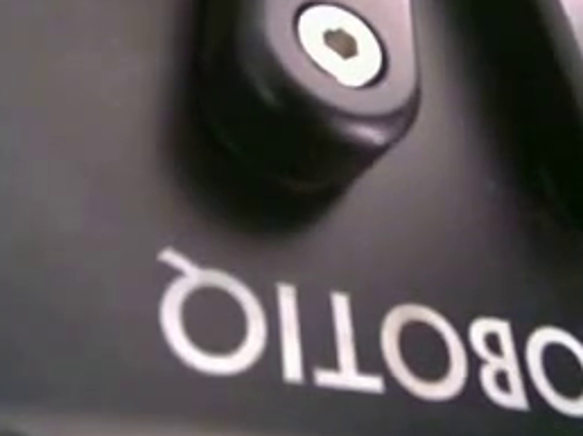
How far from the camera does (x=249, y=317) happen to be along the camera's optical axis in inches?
2.62

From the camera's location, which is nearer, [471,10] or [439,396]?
[439,396]

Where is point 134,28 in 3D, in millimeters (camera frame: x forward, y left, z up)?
(75, 13, 16)

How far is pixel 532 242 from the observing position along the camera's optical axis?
0.271ft

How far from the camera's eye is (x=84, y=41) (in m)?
0.072

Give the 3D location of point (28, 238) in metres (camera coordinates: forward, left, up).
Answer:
(0.062, 0.018, -0.001)

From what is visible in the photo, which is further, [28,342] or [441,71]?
[441,71]

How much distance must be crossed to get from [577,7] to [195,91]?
0.043 metres

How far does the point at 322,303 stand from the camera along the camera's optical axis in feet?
0.229

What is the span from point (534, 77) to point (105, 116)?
0.147 ft

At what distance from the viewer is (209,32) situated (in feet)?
0.246

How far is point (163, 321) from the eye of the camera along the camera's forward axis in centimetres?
6.3

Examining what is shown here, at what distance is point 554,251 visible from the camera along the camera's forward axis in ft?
0.274

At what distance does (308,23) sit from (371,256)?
20 mm

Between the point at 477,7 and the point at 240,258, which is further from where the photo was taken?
the point at 477,7

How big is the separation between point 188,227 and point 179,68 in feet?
0.050

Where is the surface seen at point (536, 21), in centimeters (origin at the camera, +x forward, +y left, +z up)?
(9.1, -2.5, 2.0)

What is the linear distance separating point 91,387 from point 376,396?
0.84 inches

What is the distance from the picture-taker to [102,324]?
0.061 m

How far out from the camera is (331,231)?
7.3 cm
